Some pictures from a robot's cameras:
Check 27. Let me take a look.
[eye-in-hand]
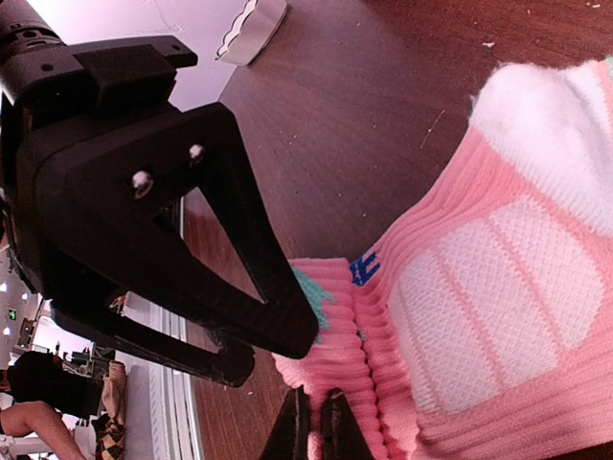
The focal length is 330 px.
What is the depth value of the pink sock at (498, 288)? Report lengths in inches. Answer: Measured from the camera, the pink sock at (498, 288) is 2.6 inches away.
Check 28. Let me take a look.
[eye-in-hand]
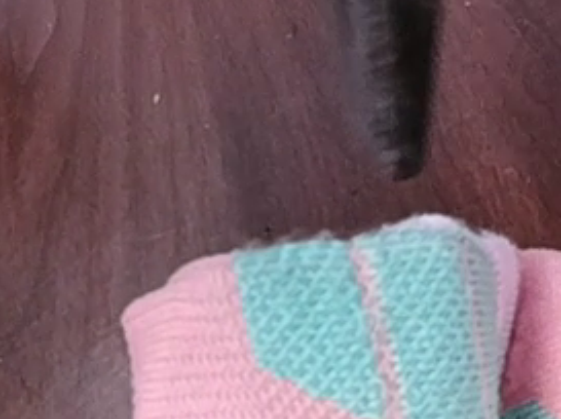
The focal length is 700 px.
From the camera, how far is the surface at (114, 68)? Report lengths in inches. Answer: Measured from the camera, the surface at (114, 68) is 8.2 inches away.
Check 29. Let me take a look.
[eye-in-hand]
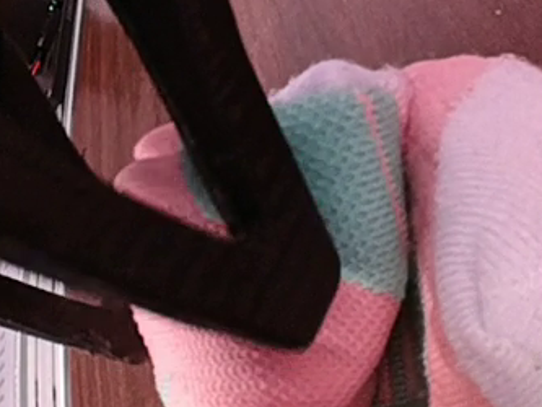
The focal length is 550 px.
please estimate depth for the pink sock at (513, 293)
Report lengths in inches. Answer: Measured from the camera, the pink sock at (513, 293) is 2.5 inches away.
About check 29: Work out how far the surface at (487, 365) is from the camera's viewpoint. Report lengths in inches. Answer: In camera coordinates, the surface at (487, 365) has a depth of 2.5 inches.
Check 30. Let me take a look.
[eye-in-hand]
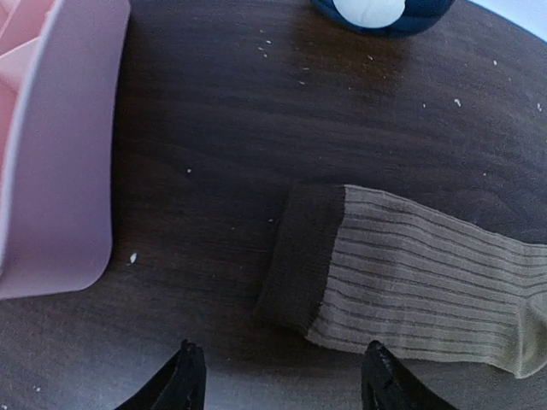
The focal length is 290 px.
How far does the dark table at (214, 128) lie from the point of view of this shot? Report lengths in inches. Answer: The scene depth at the dark table at (214, 128) is 6.1 inches.
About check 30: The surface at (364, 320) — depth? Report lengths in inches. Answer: The z-distance from the camera to the surface at (364, 320) is 5.2 inches.
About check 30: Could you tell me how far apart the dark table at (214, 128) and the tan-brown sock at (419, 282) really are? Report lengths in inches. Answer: Measured point to point, the dark table at (214, 128) and the tan-brown sock at (419, 282) are 5.5 inches apart.
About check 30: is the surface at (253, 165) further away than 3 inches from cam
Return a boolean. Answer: True
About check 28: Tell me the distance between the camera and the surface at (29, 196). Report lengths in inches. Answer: By my estimate, the surface at (29, 196) is 7.6 inches from the camera.
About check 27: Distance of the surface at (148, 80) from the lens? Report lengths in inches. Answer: Looking through the camera, the surface at (148, 80) is about 2.9 inches away.
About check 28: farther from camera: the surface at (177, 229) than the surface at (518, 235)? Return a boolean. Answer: True
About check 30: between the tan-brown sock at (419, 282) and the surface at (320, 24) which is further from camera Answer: Between the tan-brown sock at (419, 282) and the surface at (320, 24), the object deeper in the scene is the surface at (320, 24).
